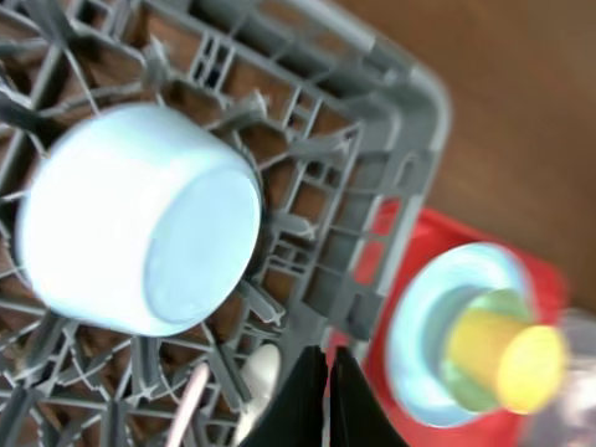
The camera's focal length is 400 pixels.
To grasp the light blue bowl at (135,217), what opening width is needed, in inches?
Around 4.1 in
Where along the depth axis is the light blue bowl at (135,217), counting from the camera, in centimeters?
Around 17.0 cm
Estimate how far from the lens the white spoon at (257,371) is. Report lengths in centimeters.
Around 28.7 cm
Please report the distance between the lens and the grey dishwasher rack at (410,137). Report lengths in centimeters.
Around 26.9 cm
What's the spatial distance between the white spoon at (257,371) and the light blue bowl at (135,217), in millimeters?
Around 162 mm
